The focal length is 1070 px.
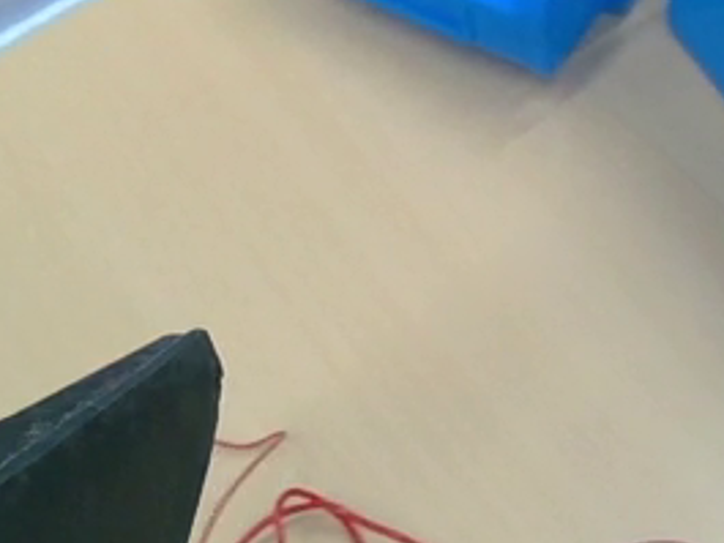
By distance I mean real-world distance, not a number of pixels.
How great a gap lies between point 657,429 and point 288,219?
0.17 meters

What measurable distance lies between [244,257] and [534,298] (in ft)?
0.39

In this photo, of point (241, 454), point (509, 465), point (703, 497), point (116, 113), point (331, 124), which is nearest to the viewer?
point (703, 497)

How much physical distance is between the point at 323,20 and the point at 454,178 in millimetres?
111

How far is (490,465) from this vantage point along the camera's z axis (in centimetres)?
37.2

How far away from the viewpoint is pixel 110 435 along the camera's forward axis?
0.12 meters

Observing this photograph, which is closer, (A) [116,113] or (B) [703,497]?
(B) [703,497]

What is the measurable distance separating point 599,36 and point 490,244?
0.367 feet

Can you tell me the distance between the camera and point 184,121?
0.48m

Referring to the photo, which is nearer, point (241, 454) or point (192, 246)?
point (241, 454)

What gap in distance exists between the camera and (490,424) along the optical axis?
0.38 meters

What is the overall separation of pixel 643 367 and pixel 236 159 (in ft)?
0.64

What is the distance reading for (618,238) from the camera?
40.3 cm

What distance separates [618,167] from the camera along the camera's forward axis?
418 millimetres

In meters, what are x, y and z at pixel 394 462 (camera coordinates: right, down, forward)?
(0.012, 0.067, 0.381)

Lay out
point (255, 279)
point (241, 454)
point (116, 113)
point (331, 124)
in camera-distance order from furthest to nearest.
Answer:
point (116, 113)
point (331, 124)
point (255, 279)
point (241, 454)

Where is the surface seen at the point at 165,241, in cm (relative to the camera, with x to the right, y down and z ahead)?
(-7.8, -1.3, 45.2)

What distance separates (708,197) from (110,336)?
0.782 ft

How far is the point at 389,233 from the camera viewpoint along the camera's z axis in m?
0.43

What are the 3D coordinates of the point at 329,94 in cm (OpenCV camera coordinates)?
(-1.3, -7.7, 47.1)

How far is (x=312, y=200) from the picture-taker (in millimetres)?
445

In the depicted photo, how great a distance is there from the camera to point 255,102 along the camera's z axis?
0.48 metres

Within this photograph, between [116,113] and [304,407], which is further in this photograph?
[116,113]
